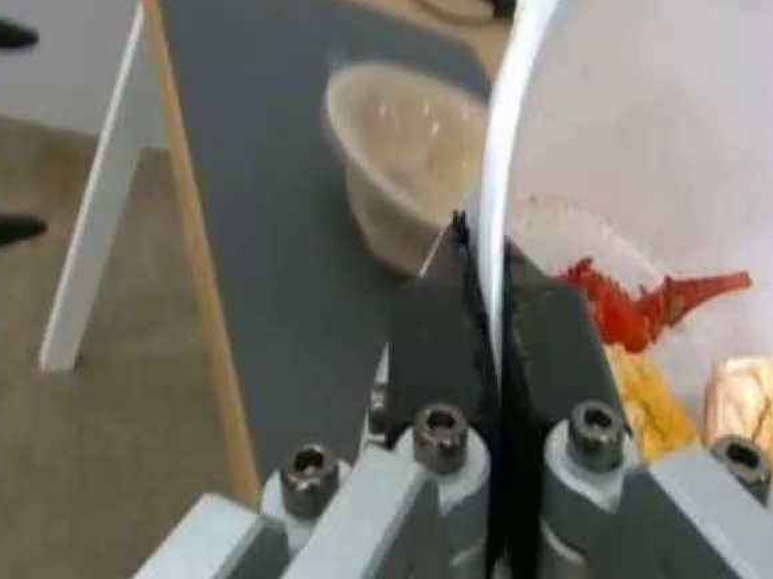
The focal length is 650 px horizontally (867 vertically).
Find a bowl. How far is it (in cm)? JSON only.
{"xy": [405, 130], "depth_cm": 55.5}
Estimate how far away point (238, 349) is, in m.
0.425
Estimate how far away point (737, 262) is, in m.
0.236
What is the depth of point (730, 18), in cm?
20.7
